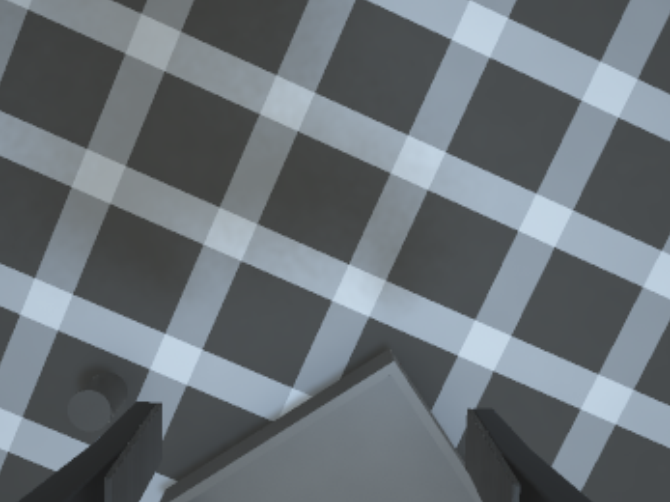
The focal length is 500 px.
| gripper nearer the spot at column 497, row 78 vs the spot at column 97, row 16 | The spot at column 497, row 78 |
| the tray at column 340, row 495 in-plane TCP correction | Right by 1.0 cm / down by 7.2 cm |
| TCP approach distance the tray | 8.3 cm |
